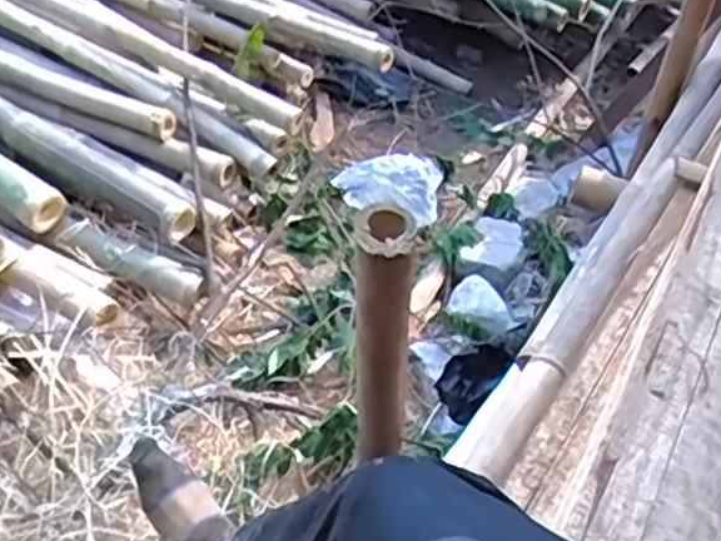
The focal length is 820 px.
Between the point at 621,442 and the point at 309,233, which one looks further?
the point at 309,233

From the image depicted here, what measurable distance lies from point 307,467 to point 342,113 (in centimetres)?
107.0

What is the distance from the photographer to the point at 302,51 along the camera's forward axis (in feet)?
7.124

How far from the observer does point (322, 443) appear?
1.329 meters

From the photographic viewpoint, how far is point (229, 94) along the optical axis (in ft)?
5.696

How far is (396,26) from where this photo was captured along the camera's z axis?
2214mm

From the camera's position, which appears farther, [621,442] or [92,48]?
[92,48]

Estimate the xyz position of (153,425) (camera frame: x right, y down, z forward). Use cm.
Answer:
(-31.6, 23.5, 126.0)

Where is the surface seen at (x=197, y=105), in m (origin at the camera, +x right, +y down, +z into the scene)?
(-0.348, -0.351, 1.755)

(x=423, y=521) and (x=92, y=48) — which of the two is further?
(x=92, y=48)

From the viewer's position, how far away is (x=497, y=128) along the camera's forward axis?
2149 mm

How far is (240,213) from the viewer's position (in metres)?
1.787

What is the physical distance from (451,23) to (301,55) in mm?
408

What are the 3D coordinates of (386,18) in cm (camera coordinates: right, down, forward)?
(6.9, -68.2, 222.0)

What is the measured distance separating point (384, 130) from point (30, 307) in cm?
96.3

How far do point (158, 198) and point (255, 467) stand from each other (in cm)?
58.6

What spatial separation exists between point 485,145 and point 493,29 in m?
0.312

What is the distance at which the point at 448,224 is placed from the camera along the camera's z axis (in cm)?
186.7

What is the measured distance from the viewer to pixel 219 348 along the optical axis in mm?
1555

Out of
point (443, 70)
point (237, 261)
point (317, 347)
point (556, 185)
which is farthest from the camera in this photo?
point (443, 70)

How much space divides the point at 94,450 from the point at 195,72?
2.804 feet

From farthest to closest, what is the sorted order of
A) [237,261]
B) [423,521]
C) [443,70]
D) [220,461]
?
[443,70], [237,261], [220,461], [423,521]

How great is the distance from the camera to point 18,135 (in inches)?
65.16
